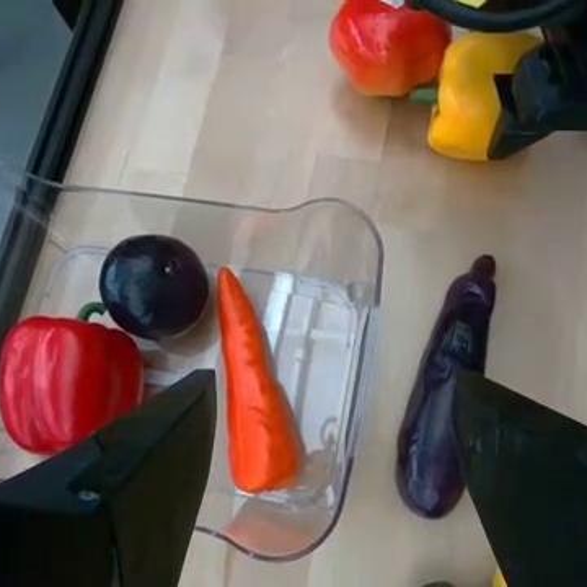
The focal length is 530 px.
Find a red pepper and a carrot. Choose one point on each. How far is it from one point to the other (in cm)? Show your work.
Red pepper: at (67, 379), depth ≈ 29.2 cm
Carrot: at (253, 392), depth ≈ 31.3 cm
Offset in the image plane ≈ 10.2 cm
Depth offset = 31.3 - 29.2 = 2.1 cm
Straight-line distance = √(offset in the image plane² + depth offset²) = √(10.2² + 2.1²) = 10.4 cm
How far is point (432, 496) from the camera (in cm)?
28.4
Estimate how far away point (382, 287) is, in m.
0.35
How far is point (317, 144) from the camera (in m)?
0.39
